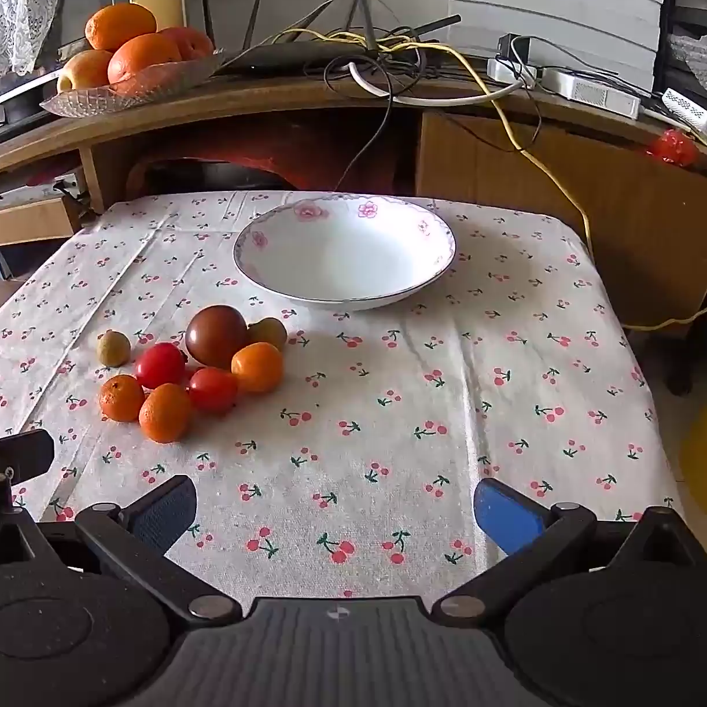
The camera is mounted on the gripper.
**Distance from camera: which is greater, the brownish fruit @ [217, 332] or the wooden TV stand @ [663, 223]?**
the wooden TV stand

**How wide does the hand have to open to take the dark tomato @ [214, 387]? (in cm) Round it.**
approx. 3 centimetres

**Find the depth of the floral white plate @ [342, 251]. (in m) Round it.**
approx. 0.38 metres

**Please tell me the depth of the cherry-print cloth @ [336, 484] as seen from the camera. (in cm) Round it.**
approx. 23 centimetres

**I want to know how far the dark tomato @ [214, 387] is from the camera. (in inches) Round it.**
approx. 10 inches

